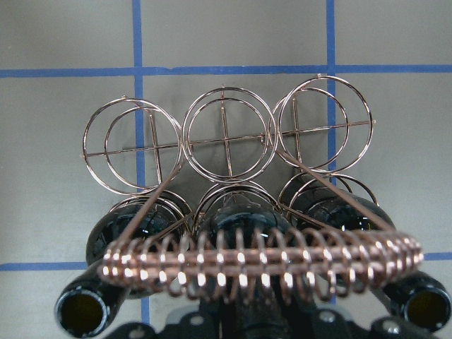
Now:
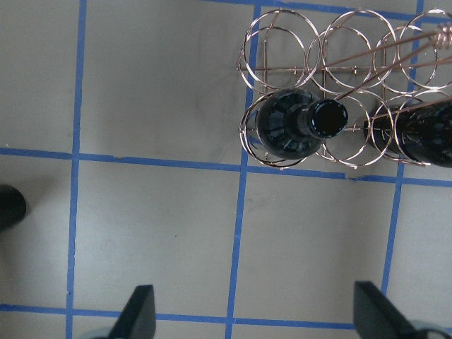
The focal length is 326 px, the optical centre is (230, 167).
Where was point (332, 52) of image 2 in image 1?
[232, 119]
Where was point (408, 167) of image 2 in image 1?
hidden
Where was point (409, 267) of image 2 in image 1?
out of view
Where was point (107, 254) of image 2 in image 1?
out of view
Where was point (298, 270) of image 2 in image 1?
out of view
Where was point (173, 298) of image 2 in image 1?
out of view
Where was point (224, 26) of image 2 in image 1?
[102, 103]
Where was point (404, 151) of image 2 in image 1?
hidden
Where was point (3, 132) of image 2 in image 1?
out of view
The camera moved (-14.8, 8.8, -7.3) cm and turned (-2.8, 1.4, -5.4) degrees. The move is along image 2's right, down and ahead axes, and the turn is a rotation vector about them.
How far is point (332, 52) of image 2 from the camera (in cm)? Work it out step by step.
Match in image 1: (232, 119)
Lens distortion: small
Corrected for the turn = (232, 119) rotated by (2.8, -1.4, 5.4) degrees = (229, 103)
Parallax in x = 229 − 332 = -103 px
Pixels from centre = 229 − 230 = -1 px
Depth = (focal length × move right − pixels from centre × move ahead) ÷ parallax = (326 × (-14.8) − (-1) × (-7.3)) ÷ (-103) = (-4824.8 − 7.3) ÷ (-103) = -4832.1 ÷ (-103) = 46.9 cm
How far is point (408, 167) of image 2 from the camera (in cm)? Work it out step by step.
Match in image 1: hidden, so can't triangulate
Estimated depth ≈ 49.3 cm
